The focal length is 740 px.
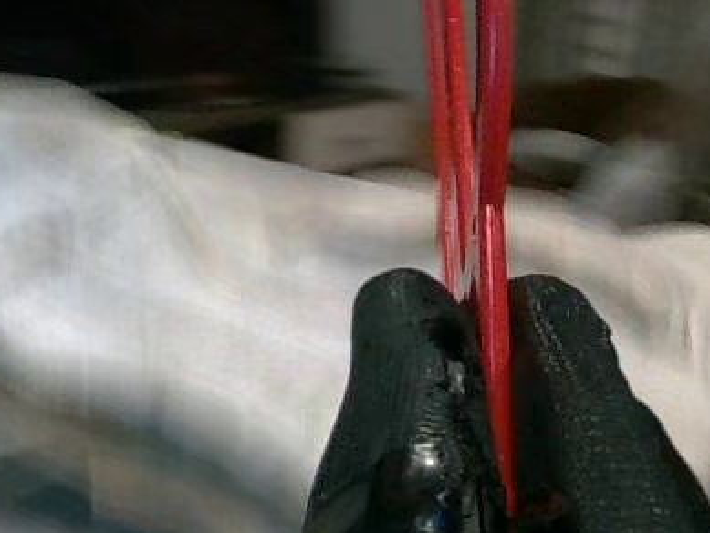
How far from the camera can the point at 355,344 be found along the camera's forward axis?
79mm

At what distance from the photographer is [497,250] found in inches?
3.37

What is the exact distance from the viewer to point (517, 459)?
68mm

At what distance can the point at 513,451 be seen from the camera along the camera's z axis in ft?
0.227

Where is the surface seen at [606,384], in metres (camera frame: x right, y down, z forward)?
(0.024, 0.011, 0.070)

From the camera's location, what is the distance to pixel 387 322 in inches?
3.04

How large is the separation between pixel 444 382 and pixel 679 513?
0.022 meters

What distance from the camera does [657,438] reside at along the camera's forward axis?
0.066 m

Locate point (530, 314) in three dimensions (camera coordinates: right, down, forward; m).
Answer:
(0.019, 0.005, 0.080)

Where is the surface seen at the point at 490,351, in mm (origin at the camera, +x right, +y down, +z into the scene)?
(15, 9, 78)

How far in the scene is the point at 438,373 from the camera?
0.225 feet

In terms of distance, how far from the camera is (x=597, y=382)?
0.229 feet

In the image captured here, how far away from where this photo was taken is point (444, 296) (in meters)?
0.082
